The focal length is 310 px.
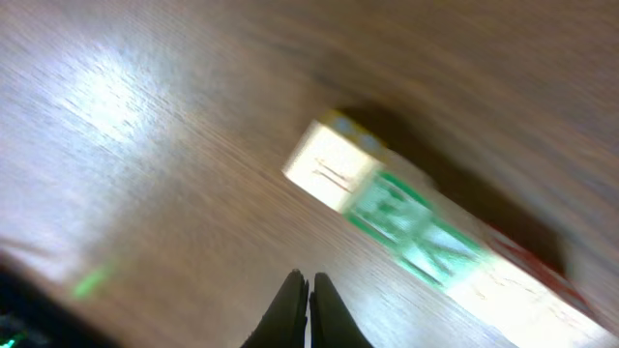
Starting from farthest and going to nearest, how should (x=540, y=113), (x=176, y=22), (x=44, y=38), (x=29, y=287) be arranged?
(x=29, y=287) → (x=44, y=38) → (x=176, y=22) → (x=540, y=113)

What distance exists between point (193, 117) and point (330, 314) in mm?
143

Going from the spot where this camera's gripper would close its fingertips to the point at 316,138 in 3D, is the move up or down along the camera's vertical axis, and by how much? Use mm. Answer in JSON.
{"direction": "up", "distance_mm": 49}

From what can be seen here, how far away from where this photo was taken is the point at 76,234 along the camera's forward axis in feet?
0.795

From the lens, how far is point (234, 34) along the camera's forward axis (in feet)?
0.503

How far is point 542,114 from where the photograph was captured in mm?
132

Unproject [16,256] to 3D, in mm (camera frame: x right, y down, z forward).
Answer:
(-257, 74, 275)

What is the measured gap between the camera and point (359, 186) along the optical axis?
5.24 inches

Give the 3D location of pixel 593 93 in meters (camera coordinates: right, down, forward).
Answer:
(0.115, -0.032, 0.125)

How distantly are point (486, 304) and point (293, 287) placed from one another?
105 mm

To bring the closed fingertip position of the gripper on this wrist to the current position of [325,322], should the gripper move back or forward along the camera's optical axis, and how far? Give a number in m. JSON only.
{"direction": "back", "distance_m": 0.031}

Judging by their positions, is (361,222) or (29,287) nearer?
(361,222)

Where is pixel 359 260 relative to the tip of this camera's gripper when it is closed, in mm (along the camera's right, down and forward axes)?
(31, 16, 88)

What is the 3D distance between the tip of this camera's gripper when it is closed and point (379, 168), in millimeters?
58

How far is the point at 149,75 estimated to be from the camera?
174 millimetres

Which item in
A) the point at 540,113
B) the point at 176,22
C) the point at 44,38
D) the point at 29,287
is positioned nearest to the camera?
the point at 540,113

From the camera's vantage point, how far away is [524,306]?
0.437ft

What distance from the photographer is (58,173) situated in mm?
222

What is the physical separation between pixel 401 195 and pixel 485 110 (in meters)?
0.054

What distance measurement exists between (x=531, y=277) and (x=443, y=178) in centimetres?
5.4

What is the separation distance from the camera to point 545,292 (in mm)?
129

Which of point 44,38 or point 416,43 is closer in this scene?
point 416,43

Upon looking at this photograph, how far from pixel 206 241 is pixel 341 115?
0.124 meters

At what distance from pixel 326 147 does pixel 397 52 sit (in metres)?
0.053

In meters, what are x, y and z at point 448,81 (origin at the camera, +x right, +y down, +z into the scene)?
(0.062, -0.040, 0.137)

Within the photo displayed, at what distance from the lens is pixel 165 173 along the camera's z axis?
0.196 meters

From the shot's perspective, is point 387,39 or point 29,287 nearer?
point 387,39
